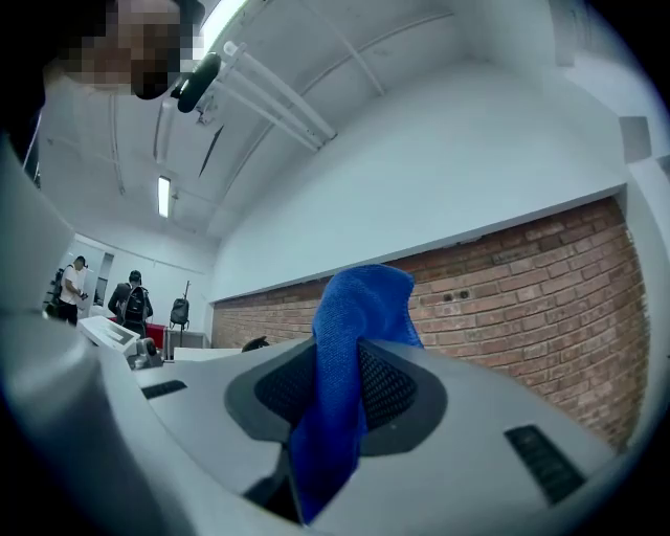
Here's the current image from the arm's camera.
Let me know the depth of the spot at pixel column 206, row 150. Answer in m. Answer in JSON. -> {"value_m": 1.336}
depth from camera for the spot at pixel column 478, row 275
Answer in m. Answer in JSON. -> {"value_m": 0.557}
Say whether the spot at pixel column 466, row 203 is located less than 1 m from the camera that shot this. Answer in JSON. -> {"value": true}
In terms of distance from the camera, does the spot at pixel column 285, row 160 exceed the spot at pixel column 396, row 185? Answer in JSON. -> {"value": true}
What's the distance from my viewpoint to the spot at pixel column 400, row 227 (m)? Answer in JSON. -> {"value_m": 0.721}
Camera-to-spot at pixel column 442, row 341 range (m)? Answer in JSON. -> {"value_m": 0.583}
